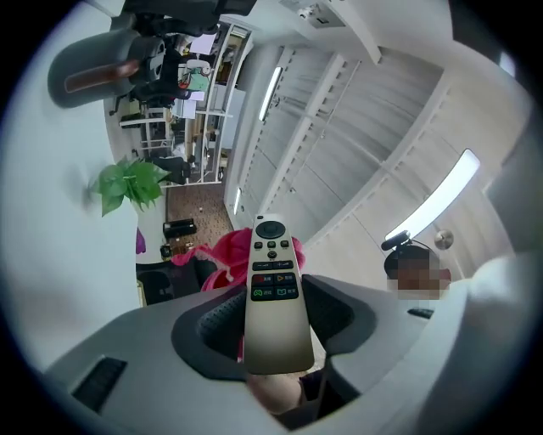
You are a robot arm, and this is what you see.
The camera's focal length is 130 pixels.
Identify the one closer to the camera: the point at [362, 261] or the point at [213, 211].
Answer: The point at [362, 261]
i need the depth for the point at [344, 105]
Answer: 4.7 ft
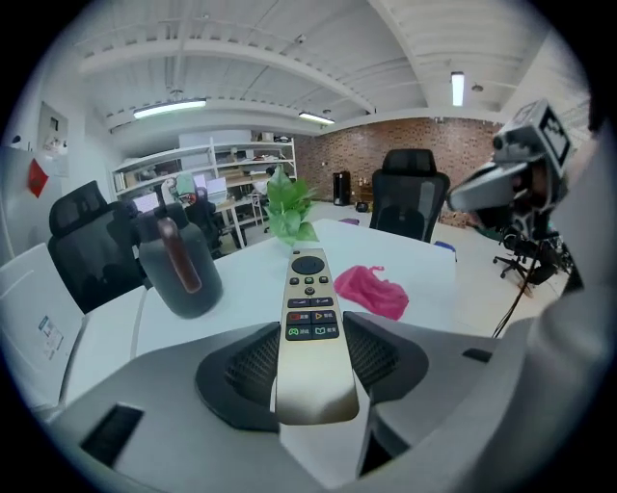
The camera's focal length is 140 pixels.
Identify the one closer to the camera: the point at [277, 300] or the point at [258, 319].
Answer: The point at [258, 319]
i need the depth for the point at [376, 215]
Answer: 3.3 ft
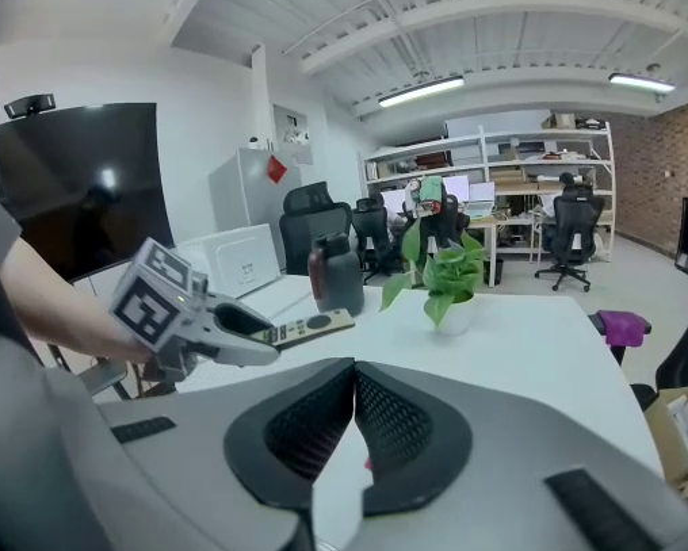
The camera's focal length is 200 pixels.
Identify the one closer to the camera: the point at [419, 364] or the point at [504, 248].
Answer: The point at [419, 364]
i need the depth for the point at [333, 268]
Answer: 1.6 ft
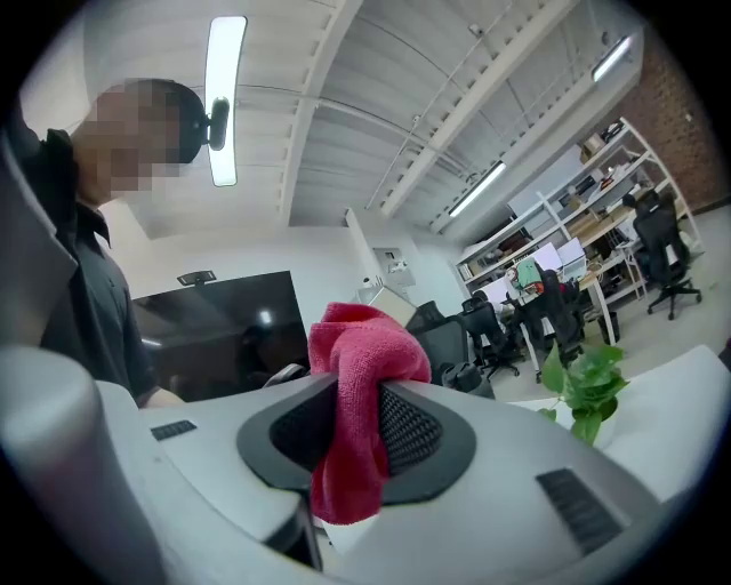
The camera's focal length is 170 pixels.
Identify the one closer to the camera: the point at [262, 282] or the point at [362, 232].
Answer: The point at [262, 282]
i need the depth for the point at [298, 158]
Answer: 4.4 ft
